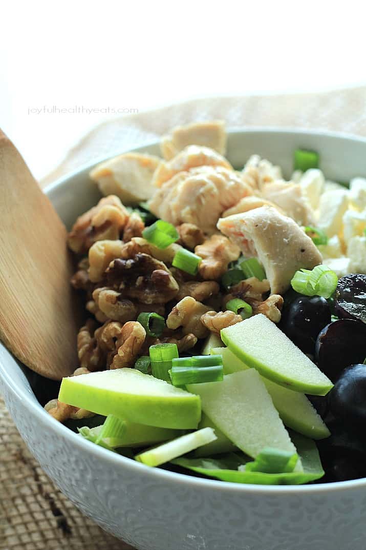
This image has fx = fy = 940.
> Whats the length of the chopped walnut piece @ (x=142, y=279)
30 mm.
> Check the length of the green apple slice @ (x=133, y=398).
48 mm.
> What does the dark purple grape @ (x=305, y=321) measure across?
20 mm.
> camera to the sliced green onion @ (x=273, y=461) distance pls
301 mm.
> Please identify which of the grilled chicken piece @ (x=272, y=243) and the green apple slice @ (x=133, y=398) is nearest the camera.
The green apple slice.
> open gripper how much for the sliced green onion @ (x=273, y=461)?
8 mm.
> What does the grilled chicken piece @ (x=272, y=243) measure across?
21 mm.
> how long is the thing, the grilled chicken piece @ (x=272, y=243)
39 mm.
